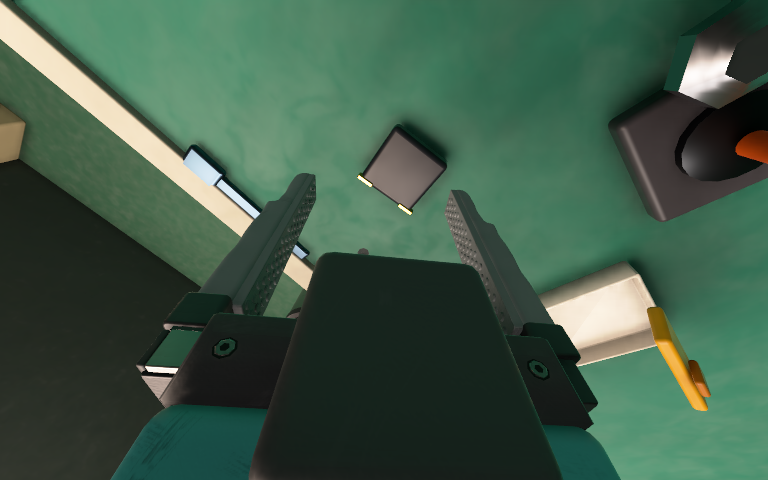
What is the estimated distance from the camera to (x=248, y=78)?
20.1cm

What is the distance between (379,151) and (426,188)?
46mm

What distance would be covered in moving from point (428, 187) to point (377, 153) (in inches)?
1.85

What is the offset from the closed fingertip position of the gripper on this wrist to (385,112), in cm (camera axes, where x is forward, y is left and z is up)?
(3.4, -0.2, 6.7)

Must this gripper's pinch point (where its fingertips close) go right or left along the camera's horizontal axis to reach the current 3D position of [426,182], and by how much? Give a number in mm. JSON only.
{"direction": "right", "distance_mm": 34}

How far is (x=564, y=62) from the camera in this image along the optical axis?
17.0 centimetres

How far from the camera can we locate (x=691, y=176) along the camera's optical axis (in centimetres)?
17.3

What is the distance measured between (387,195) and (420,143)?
0.156 ft

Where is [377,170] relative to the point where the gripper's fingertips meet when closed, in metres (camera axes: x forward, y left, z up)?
(0.043, 0.004, 0.026)

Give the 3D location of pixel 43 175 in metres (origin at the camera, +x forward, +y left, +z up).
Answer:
(1.335, 1.680, 0.318)

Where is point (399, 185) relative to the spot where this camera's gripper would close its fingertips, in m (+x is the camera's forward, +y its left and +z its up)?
(0.047, -0.013, 0.015)

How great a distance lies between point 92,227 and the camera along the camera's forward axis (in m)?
1.380

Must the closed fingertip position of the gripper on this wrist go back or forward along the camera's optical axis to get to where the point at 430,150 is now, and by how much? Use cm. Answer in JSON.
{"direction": "forward", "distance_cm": 3.3}

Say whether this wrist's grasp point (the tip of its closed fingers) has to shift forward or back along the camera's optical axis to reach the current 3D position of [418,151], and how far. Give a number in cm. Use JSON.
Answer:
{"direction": "forward", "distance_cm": 3.1}

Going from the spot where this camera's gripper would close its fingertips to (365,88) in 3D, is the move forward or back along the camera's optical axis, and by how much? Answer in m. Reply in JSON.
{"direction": "forward", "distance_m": 0.027}

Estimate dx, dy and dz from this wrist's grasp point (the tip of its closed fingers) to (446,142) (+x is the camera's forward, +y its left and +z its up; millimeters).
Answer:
(40, -48, 46)

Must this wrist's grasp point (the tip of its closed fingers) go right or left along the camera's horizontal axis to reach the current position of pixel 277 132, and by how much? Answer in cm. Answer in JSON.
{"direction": "left", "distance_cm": 8.6}

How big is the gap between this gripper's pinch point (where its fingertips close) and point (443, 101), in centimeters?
8.6

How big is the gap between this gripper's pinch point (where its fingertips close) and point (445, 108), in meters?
0.084

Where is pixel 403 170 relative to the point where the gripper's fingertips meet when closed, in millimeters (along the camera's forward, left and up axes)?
(40, -16, 25)
